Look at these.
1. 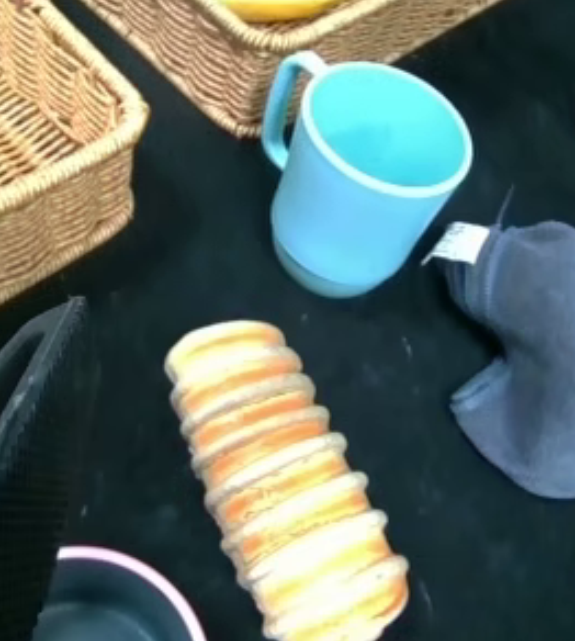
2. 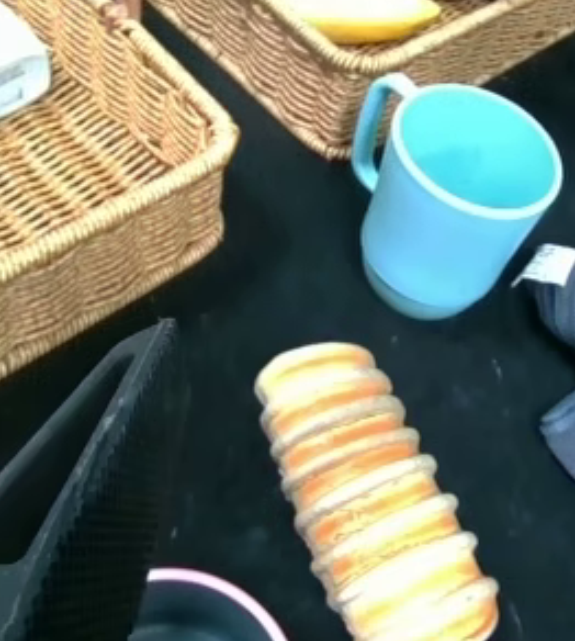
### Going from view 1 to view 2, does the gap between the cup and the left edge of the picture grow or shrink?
Grow

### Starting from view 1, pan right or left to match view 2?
Left

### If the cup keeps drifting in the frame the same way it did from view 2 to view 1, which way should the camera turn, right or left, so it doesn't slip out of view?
Left

